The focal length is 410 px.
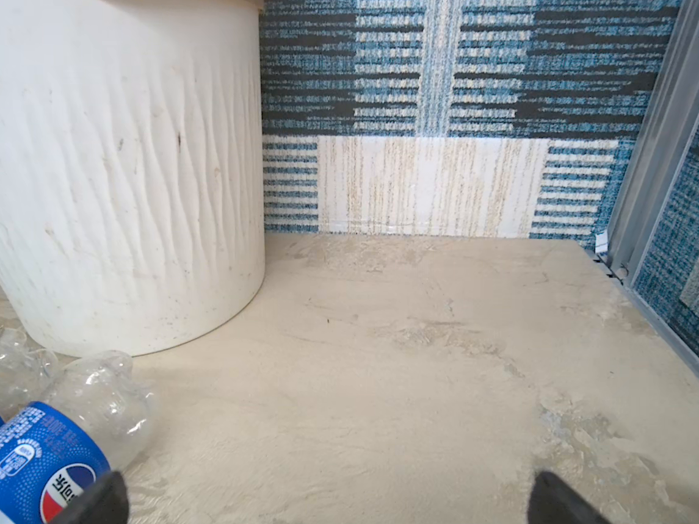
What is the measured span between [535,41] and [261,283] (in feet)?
1.145

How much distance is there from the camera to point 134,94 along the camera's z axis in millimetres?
231

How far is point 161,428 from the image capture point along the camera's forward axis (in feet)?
0.857

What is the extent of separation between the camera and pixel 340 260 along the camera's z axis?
1.450 feet

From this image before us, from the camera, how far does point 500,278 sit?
0.421 meters

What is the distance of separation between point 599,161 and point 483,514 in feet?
1.280

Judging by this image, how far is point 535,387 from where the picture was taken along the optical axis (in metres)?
0.301

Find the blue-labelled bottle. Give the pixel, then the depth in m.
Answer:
(30, 465), 0.181 m

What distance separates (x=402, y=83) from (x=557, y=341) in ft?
0.920

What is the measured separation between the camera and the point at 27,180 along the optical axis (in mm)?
239

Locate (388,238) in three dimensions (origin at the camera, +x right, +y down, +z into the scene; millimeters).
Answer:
(44, -25, 486)

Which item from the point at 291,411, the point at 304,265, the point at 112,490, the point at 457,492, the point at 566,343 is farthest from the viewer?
the point at 304,265

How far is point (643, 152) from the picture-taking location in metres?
0.445

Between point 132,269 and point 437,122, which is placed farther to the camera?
point 437,122

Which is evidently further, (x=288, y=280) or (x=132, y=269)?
(x=288, y=280)

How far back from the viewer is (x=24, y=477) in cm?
17.7

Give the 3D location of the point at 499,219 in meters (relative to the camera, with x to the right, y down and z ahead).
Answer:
(0.176, -0.047, 0.501)

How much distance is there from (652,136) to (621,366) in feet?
0.805
